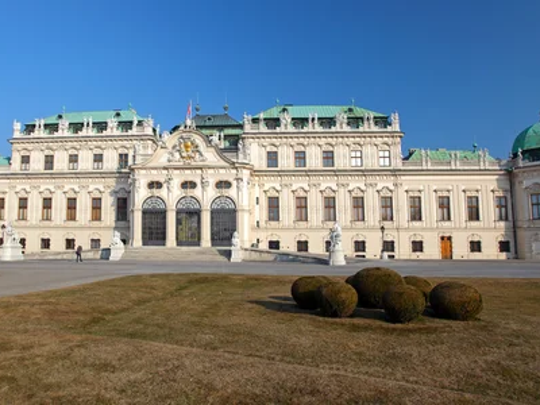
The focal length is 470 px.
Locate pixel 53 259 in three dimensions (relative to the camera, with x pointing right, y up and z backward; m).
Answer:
(-21.36, -5.67, -44.70)

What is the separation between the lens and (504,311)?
48.5 ft

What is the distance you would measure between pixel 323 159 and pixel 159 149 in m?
19.6

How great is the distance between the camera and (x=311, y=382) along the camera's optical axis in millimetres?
7257

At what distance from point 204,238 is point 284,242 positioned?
9.89 meters

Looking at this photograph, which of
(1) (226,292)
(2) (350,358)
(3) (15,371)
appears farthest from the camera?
(1) (226,292)

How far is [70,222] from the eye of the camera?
57.0 metres

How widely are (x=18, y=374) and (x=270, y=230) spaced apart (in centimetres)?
4904

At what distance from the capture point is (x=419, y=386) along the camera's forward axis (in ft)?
23.8

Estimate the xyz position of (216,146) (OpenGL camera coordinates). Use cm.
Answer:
(-608, 635, -5295)

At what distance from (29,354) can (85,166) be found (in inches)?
2115

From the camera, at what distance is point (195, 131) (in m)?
53.0

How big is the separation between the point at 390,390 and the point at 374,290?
23.9 ft

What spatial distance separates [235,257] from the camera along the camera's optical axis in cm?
4311

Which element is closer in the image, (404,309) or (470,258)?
(404,309)

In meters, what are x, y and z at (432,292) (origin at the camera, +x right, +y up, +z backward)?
(4.53, -2.52, -13.65)

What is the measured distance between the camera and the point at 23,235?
186ft

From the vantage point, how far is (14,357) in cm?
813

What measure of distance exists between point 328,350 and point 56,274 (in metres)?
20.8

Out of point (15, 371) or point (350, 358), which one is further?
point (350, 358)

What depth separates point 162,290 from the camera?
18.8 m

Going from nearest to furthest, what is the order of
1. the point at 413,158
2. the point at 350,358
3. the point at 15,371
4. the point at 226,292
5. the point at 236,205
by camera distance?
the point at 15,371
the point at 350,358
the point at 226,292
the point at 236,205
the point at 413,158

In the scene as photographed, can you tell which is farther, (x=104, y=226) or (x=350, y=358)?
(x=104, y=226)
